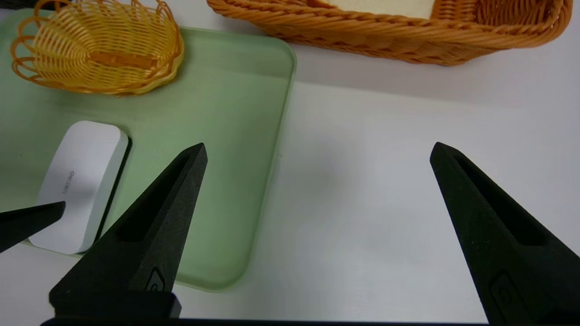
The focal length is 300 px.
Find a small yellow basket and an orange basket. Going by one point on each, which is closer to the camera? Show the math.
Small yellow basket: at (113, 59), depth ≈ 33.1 cm
Orange basket: at (385, 31), depth ≈ 23.4 cm
Compare the depths: 23.4 < 33.1
Closer: orange basket
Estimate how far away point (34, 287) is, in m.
0.29
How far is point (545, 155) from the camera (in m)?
0.28
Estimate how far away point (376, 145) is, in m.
0.30
